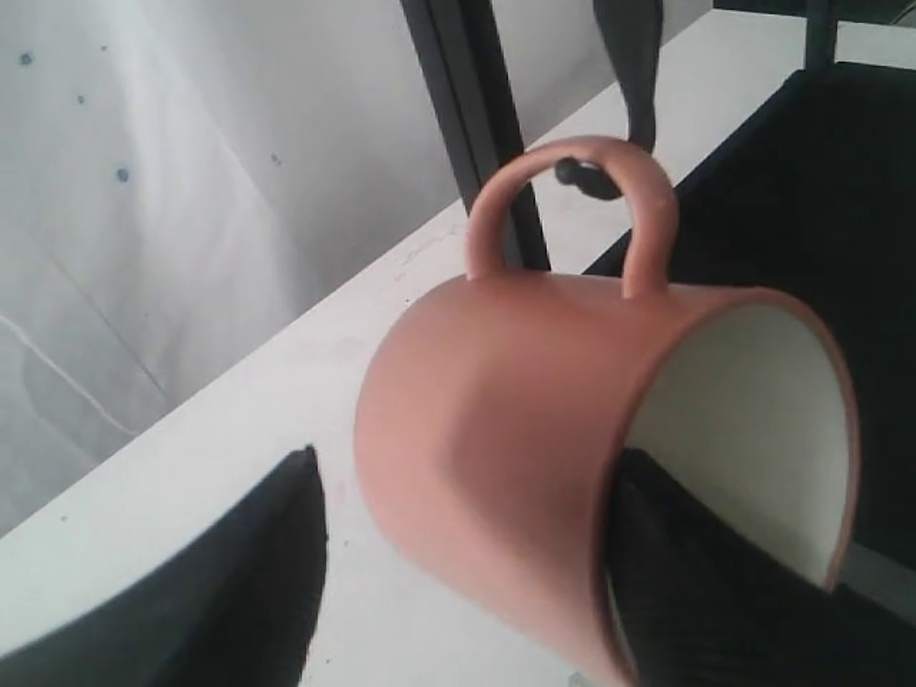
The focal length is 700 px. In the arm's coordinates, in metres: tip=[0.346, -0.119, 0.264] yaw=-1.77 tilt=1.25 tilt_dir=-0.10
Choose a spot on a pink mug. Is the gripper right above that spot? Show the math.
Pink mug: at (544, 428)
Going straight down, the gripper lands at: (476, 524)
Offset right in the image: about 0.015 m
Offset up in the image: about 0.007 m
Image right, in the arm's axes = (cos(yaw), sin(yaw)) = (cos(-1.77), sin(-1.77)) = (-0.198, -0.980)
Image up, in the arm's axes = (-sin(yaw), cos(yaw)) = (0.980, -0.198)
Move = offset right * image right + offset up * image up = 0.015 * (-0.198, -0.980) + 0.007 * (0.980, -0.198) = (0.004, -0.016) m
Target = tip + move = (0.346, -0.119) + (0.004, -0.016) = (0.350, -0.135) m
Length of the move = sqrt(0.004^2 + (-0.016)^2) = 0.016 m
Lined up (within 0.02 m)? 0.016 < 0.02, so yes
